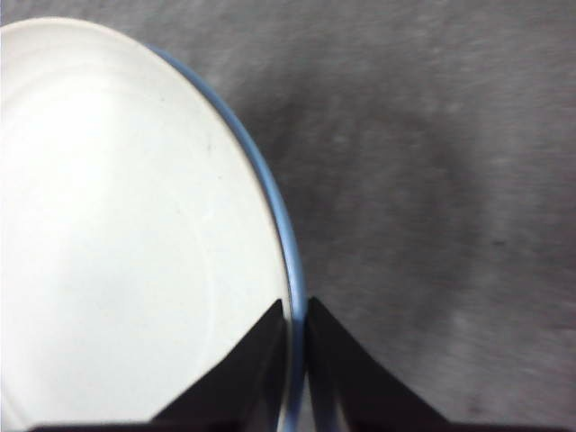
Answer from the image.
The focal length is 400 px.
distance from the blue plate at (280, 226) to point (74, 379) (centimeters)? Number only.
12.8

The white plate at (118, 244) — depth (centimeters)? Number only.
16.4

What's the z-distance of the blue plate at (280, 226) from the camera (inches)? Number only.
4.5

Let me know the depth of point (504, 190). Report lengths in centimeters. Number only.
21.2

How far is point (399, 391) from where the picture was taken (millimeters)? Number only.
74

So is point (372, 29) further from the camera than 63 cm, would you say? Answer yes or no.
no

